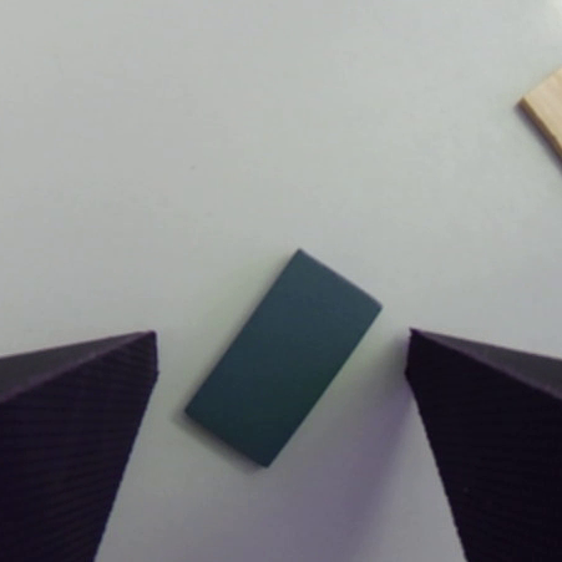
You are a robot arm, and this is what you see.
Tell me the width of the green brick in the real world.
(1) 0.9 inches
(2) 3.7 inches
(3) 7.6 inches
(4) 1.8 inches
(1) 0.9 inches
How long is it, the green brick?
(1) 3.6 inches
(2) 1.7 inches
(2) 1.7 inches
